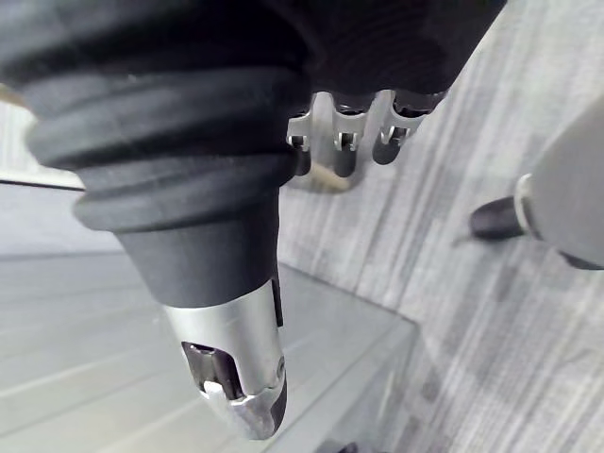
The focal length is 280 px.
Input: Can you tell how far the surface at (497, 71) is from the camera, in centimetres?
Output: 49.5
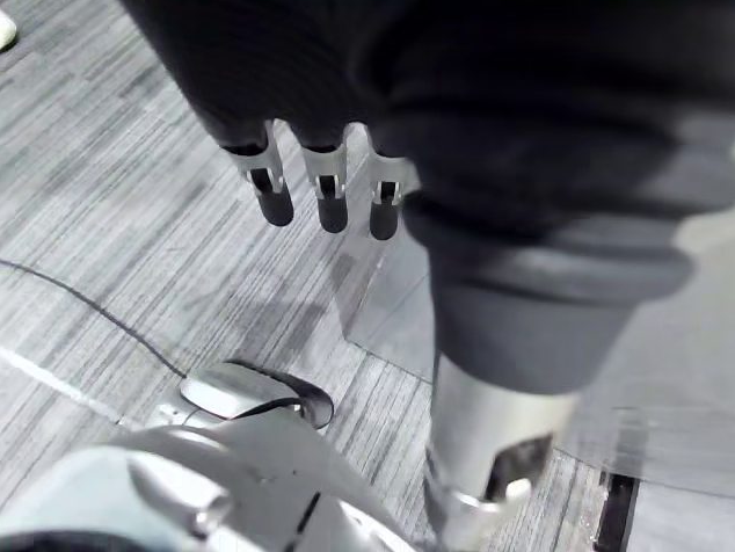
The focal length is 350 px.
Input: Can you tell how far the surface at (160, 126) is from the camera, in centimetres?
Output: 67.0
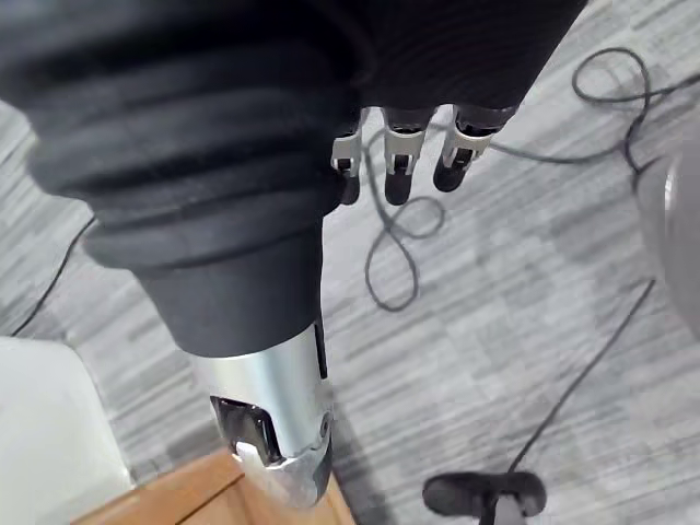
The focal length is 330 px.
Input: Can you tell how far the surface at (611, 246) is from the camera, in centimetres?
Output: 48.2
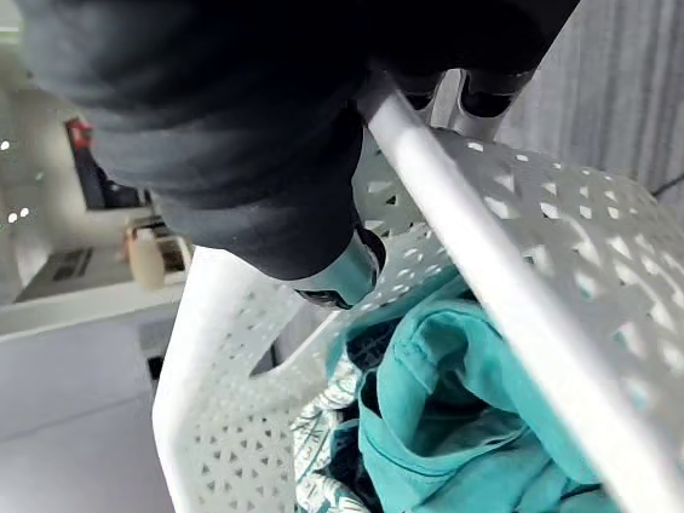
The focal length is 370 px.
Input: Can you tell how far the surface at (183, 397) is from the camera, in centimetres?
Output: 17.9
